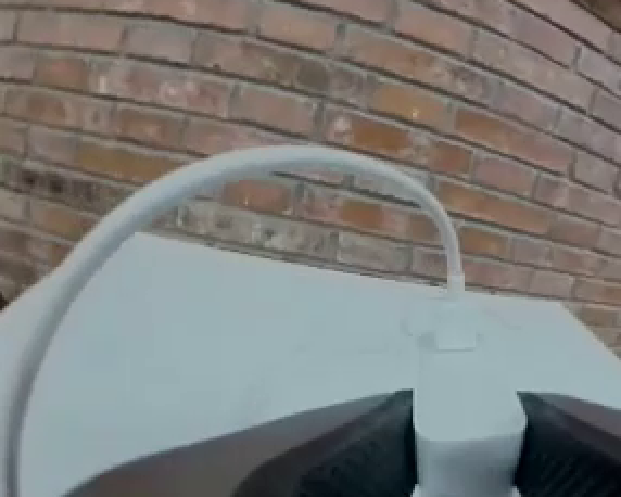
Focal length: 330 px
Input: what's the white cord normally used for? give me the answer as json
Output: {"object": "white cord", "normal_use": "carrying power or data to a device"}
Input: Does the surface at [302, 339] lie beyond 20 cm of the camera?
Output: yes
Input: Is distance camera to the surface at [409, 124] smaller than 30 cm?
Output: no
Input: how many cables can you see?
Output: just one
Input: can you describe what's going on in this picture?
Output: a gripper at the bottom of the view is holding a white plug-like block with a white cord that arcs up and off to the left. behind it is a plain white surface, and past that is a brick wall in reddish and orange tones.
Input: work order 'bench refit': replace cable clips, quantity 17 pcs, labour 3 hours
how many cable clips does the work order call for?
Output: it calls for 17 pcs.
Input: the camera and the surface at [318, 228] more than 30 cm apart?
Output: yes
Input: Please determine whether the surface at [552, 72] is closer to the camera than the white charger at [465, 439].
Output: no
